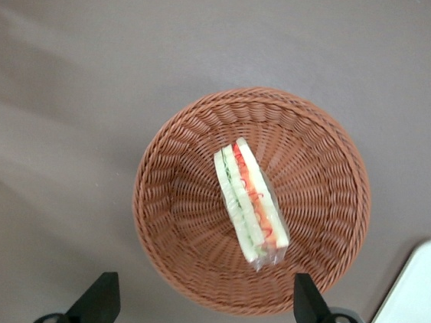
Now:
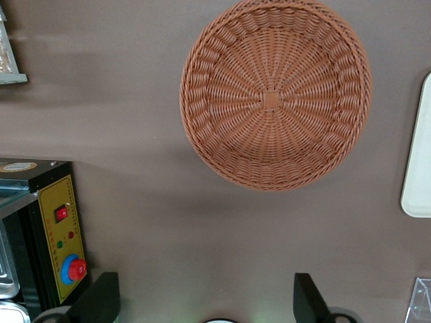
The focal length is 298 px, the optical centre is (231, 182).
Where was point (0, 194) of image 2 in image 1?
out of view
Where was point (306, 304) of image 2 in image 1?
on the gripper
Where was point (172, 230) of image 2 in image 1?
[71, 298]
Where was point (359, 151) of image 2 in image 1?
[322, 293]
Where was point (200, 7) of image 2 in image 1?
[210, 68]
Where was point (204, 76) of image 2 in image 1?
[182, 144]
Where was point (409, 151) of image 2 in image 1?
[373, 315]
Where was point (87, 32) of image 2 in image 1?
[68, 34]
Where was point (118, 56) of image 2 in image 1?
[93, 76]
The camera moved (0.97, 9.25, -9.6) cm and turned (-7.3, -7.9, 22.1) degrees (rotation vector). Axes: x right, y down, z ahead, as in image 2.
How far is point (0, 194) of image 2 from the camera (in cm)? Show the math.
Match in image 1: out of view, so can't triangulate
Depth ≈ 46.5 cm
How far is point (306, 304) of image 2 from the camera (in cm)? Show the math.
Match in image 1: it moves with the camera, so can't triangulate
Depth ≈ 12.1 cm
